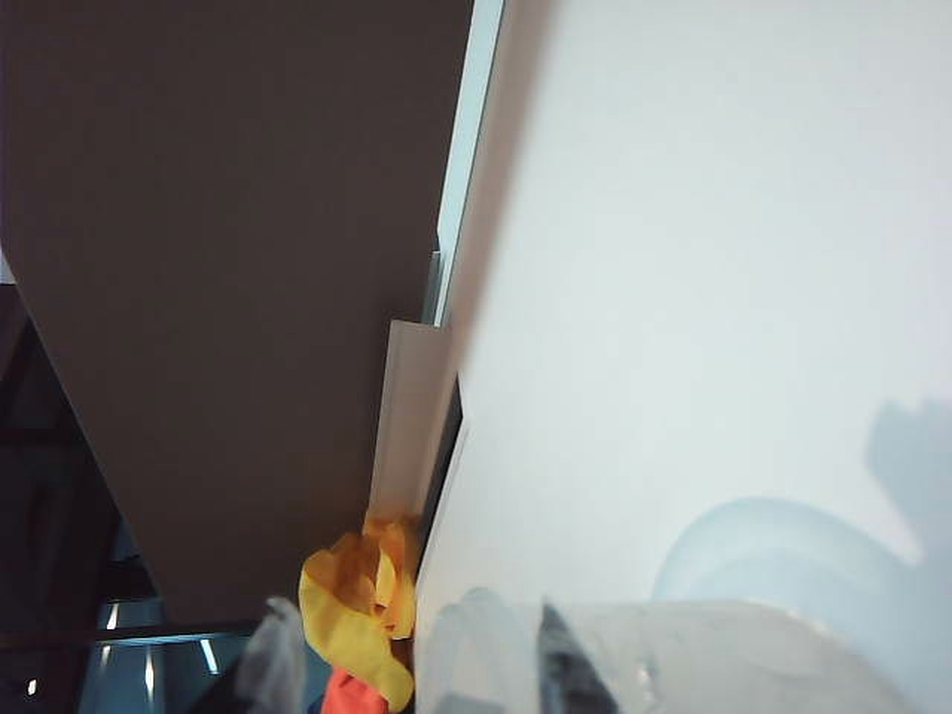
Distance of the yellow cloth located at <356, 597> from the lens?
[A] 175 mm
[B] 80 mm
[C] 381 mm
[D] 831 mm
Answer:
D
